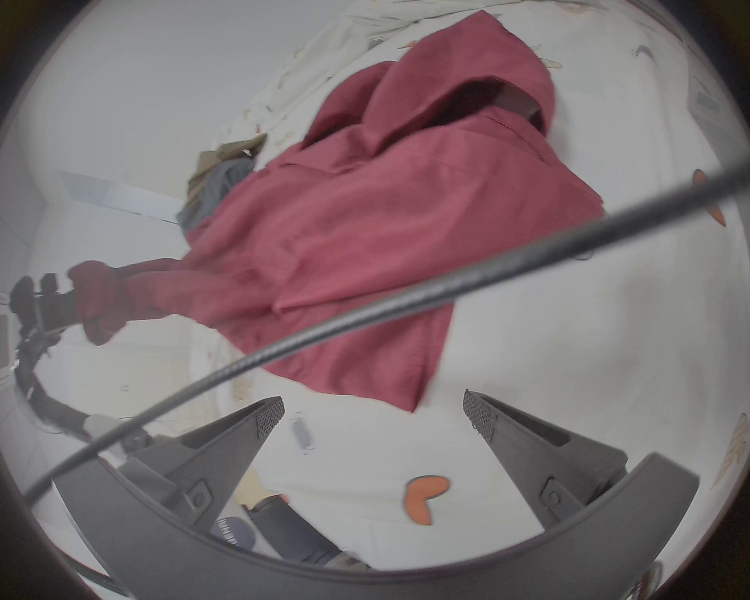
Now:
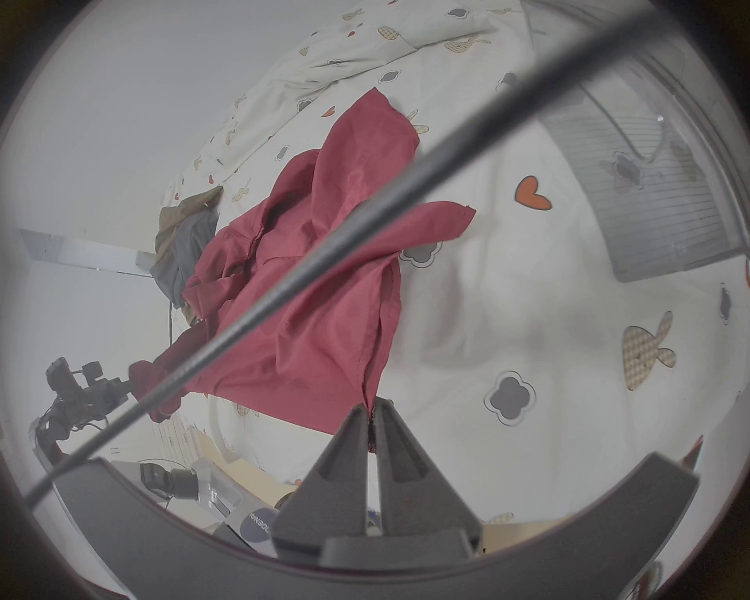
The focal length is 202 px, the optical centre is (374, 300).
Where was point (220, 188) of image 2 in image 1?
[265, 135]
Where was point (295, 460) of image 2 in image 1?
[286, 477]
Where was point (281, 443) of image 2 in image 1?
[273, 450]
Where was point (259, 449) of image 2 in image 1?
hidden
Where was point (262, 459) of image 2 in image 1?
hidden
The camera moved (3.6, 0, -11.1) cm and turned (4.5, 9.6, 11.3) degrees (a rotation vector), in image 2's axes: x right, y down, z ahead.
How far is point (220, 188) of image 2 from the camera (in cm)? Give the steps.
Match in image 1: (265, 135)
Lens distortion: too large to triangulate
Depth by eye ≈ 55.6 cm
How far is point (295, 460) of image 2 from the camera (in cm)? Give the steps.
Match in image 1: (286, 477)
Lens distortion: too large to triangulate
Depth by eye ≈ 27.7 cm
